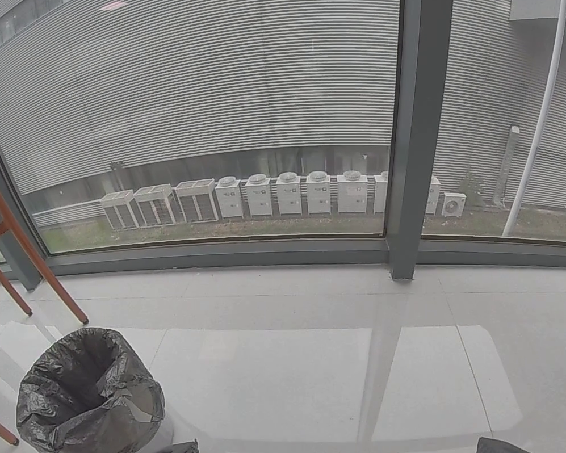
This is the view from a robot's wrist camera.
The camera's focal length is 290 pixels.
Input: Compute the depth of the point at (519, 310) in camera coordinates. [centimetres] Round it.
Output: That's 63 centimetres.
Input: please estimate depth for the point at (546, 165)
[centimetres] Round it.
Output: Roughly 71 centimetres from the viewpoint.
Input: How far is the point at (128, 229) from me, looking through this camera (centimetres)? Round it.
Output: It's roughly 106 centimetres from the lens.
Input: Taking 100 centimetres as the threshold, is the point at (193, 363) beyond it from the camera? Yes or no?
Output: No
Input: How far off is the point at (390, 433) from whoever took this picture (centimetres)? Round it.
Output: Estimated at 43 centimetres.
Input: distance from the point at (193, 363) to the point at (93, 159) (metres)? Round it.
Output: Roughly 0.74 metres.
